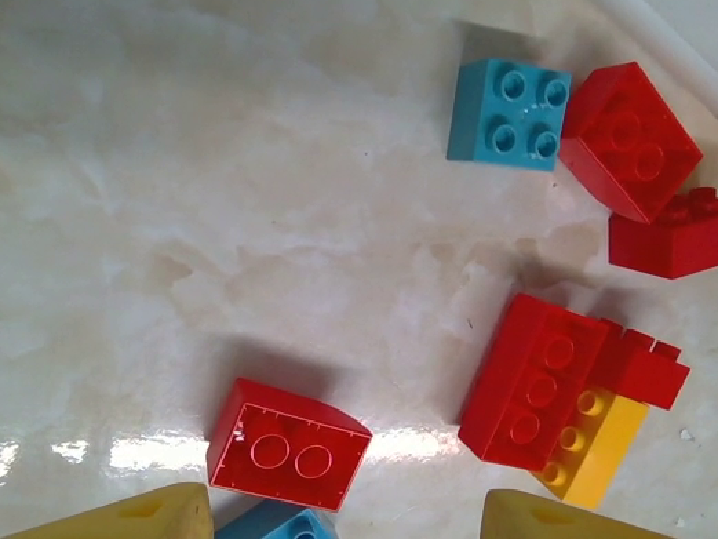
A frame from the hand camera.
**If the picture were rotated 270 degrees clockwise, would the red lego at pixel (287, 447) appear above or below the blue brick at pixel (510, 104)?
(A) below
(B) above**
(A) below

**Would 'it's to the right of the blue brick at pixel (510, 104)' be a correct hint for locating the red lego at pixel (287, 447) in this photo?
(A) yes
(B) no**
(B) no

